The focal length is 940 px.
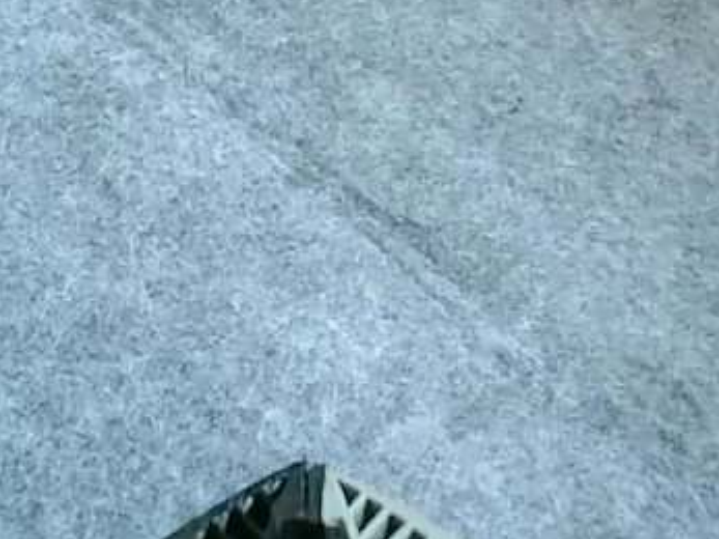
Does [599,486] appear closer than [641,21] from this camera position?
Yes

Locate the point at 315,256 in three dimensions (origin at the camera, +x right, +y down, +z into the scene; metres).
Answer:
(-0.008, -0.003, 0.183)

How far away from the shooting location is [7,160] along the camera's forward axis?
177 mm

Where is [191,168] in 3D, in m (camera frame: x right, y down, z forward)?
(-0.033, -0.020, 0.185)

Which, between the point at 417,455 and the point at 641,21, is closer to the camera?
the point at 417,455

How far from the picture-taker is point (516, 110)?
21.2 cm

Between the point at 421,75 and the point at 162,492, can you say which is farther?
the point at 421,75

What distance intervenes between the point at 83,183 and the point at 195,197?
2.1 cm

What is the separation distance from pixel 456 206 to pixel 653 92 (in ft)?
0.209

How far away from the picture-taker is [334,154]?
0.640ft

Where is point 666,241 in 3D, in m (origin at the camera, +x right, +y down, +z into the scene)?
(0.067, -0.006, 0.207)

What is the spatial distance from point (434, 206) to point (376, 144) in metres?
0.018

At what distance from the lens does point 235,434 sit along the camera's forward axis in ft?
0.531

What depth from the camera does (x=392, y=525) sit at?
0.360 ft

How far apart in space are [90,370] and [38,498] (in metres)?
0.024

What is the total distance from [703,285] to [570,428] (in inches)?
1.94

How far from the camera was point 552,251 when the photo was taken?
19.7 centimetres

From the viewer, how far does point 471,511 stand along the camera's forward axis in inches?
6.57

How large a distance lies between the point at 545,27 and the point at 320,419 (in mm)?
115

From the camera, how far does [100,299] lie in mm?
168

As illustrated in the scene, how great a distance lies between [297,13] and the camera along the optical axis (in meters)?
0.210
